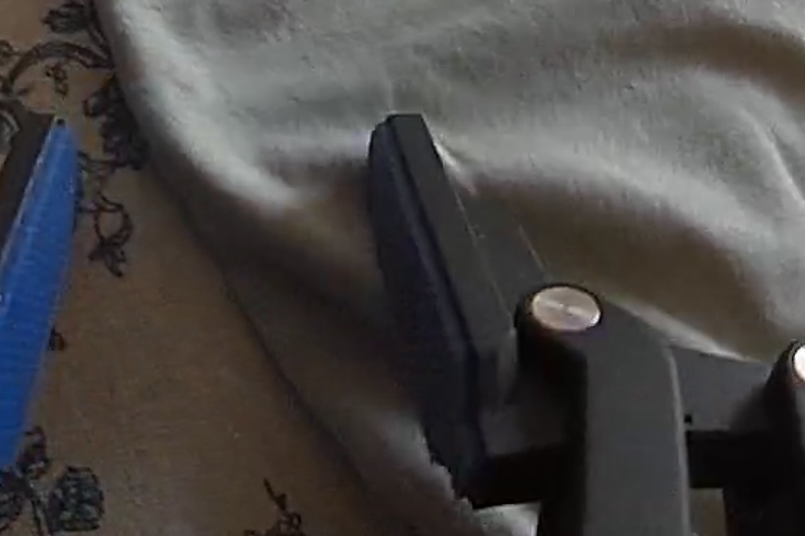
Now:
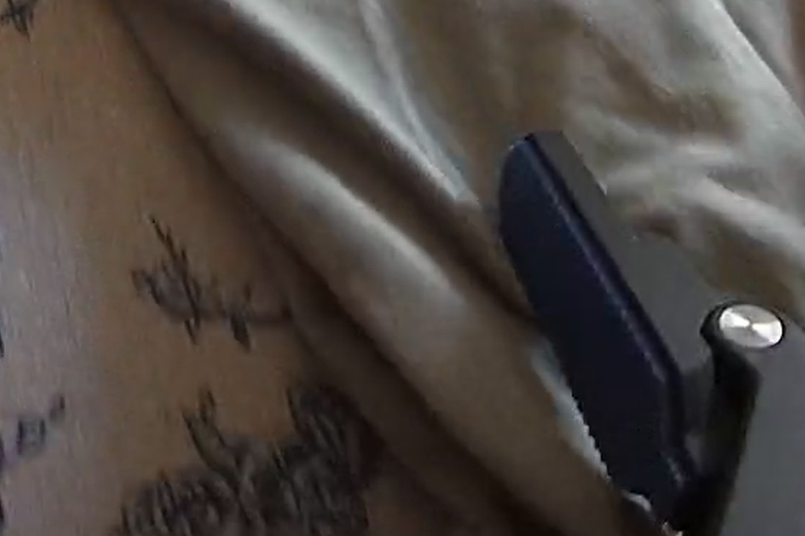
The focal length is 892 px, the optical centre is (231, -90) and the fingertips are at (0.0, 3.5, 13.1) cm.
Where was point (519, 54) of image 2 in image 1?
[634, 297]
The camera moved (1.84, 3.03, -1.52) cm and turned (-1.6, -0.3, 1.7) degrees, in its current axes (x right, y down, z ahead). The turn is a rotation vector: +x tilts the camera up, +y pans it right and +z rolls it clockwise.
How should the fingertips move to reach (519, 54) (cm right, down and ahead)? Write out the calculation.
Same point in image 1: (634, 297)
Lens distortion: too large to triangulate
Depth ~ 12.8 cm
Right of the camera ~ 4.3 cm
Down from the camera ~ 2.2 cm
Offset = (right, down, depth) - fingertips = (4.3, 2.2, 12.8) - (0.0, 3.5, 13.1) = (4.3, -1.3, -0.3) cm
Is that point where the fingertips would close? maybe
